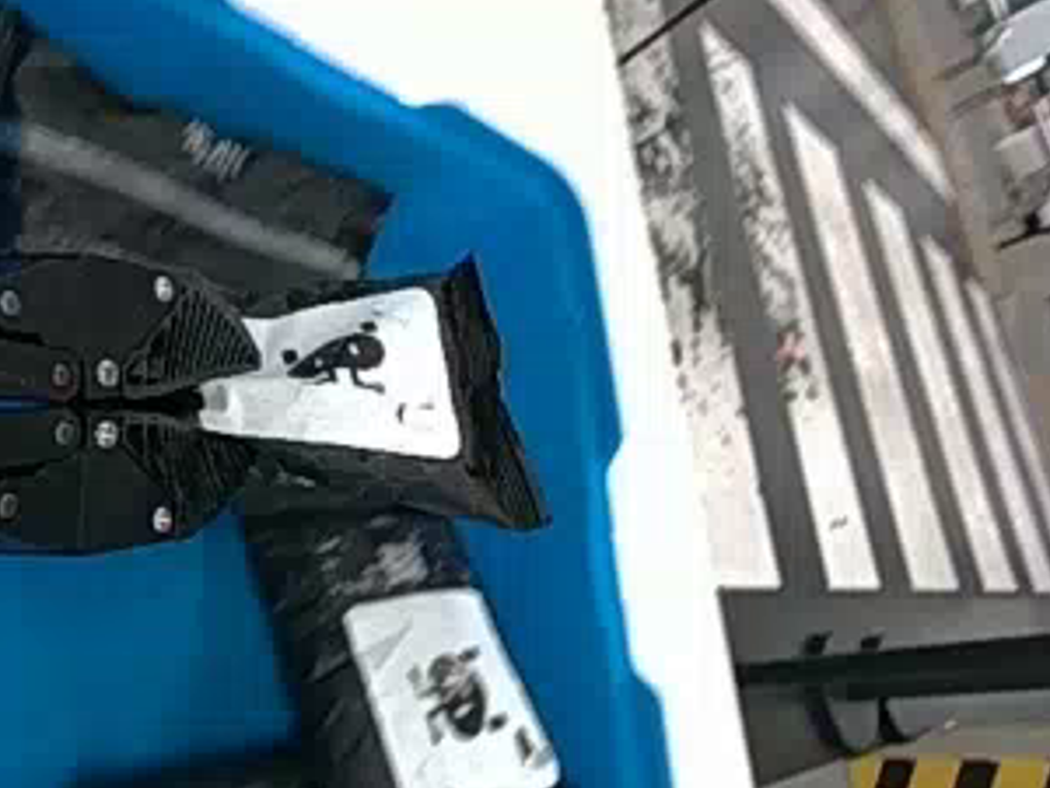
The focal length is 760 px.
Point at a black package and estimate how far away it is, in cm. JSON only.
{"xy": [428, 744], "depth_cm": 21.0}
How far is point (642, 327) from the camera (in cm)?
46.7
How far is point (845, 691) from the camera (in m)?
2.07
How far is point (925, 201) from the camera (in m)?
5.10
